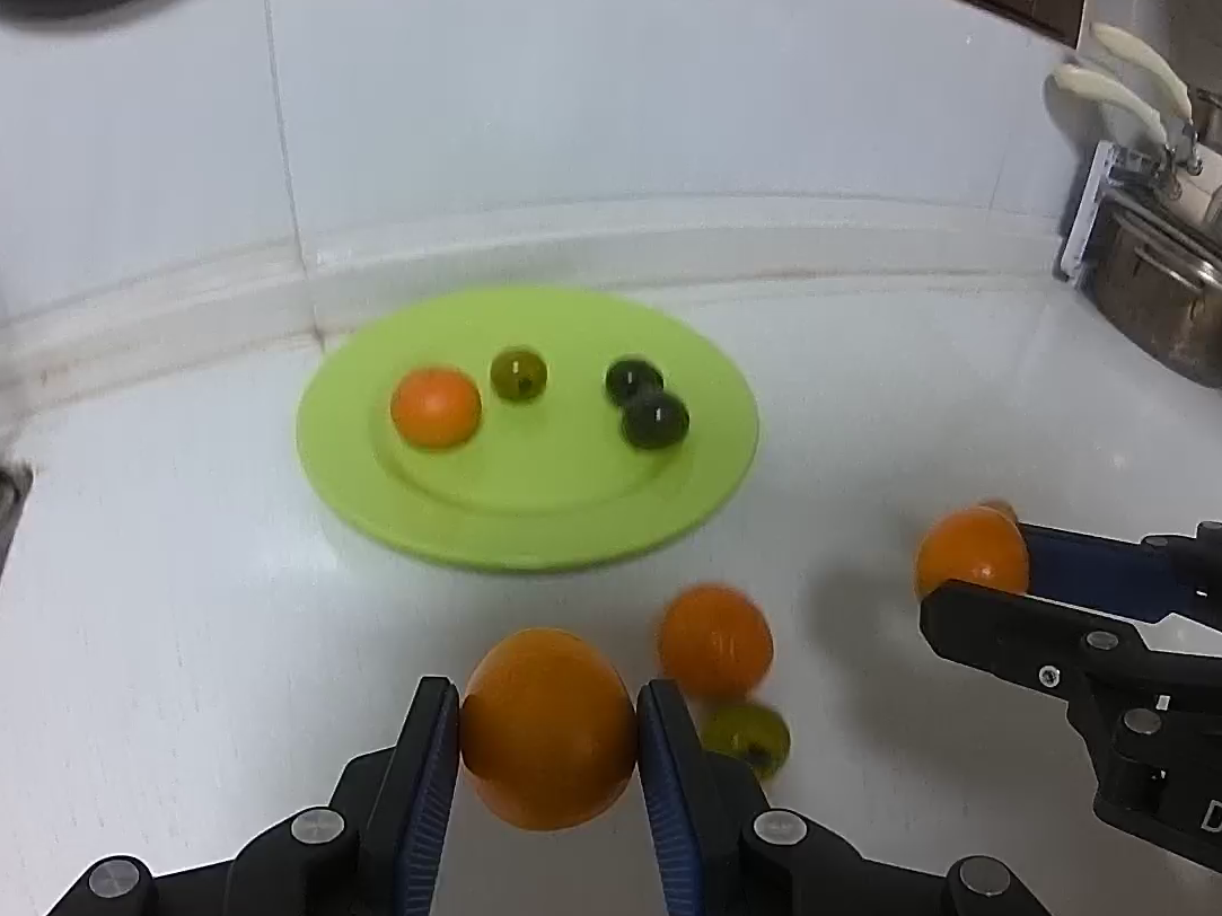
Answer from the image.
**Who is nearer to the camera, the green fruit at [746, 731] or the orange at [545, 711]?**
The orange

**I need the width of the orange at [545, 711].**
Around 3.0 centimetres

